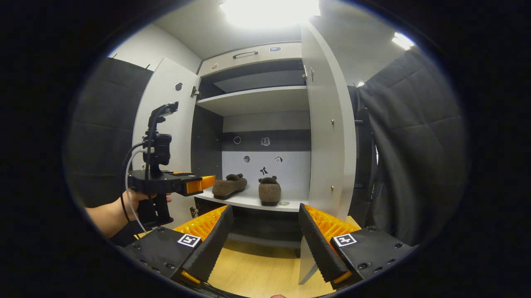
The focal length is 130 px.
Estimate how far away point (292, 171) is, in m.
0.687
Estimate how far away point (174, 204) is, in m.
0.365
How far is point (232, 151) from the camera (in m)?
0.766
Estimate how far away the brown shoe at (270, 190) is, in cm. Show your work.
Actual size ≈ 7.3 cm
Opposite edges: (258, 190), (280, 190)
Size in pixels = 280 - 258 = 22 px
Depth = focal length × actual size / size in pixels = 130 × 7.3 / 22 = 43.1 cm
